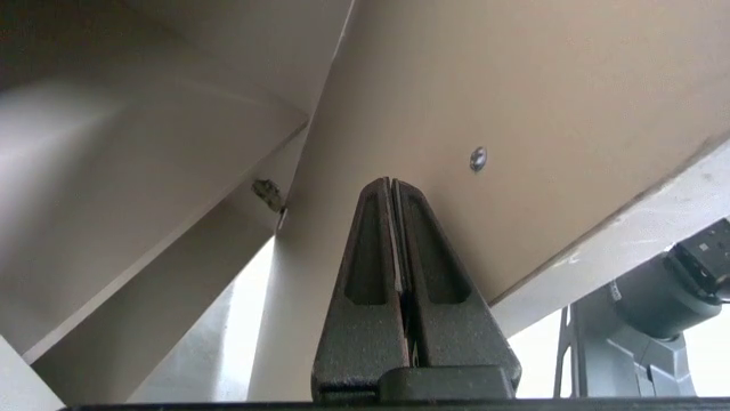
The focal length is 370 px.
**Question:** Quick sanity check: the spot at pixel (81,391) more than 0.63 m out from the camera?
**Answer:** no

**Question:** Roughly how far is the spot at pixel (41,258) from the spot at pixel (305,50) in the actual scene, in m? No need to be exact. Just the number.
**Answer:** 0.32

**Question:** Please tell me whether the spot at pixel (192,87) or the spot at pixel (41,258) is farther from the camera.
**Answer:** spot at pixel (192,87)

**Question:** Distance, the spot at pixel (319,91) to the spot at pixel (96,234), in m? No need to be exact. Just the number.
**Answer:** 0.28

**Question:** Tell me the distance from the viewpoint to the spot at pixel (319,91). (Unit: m) No need to be exact. Just the number.
**Answer:** 0.45

**Question:** Give me the range from the camera to the spot at pixel (205,103). (Unit: m) No need to be exact. Just the number.
**Answer:** 0.41

**Question:** Give me the range from the camera to the spot at pixel (305,50). (Unit: m) No need to be exact. Just the number.
**Answer:** 0.42

**Question:** How far is the spot at pixel (192,87) located from the spot at pixel (81,391), in m? No need to be exact. Just the number.
**Answer:** 0.37

